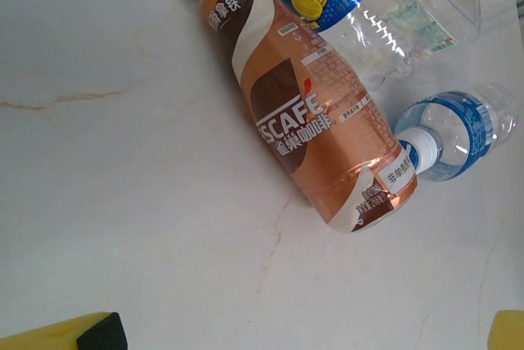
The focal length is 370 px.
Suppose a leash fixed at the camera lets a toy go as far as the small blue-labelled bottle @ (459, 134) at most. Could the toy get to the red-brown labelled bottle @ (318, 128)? yes
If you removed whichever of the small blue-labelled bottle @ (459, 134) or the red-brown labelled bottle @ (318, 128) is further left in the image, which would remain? the small blue-labelled bottle
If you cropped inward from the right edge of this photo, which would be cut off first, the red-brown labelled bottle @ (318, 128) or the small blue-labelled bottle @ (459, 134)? the small blue-labelled bottle
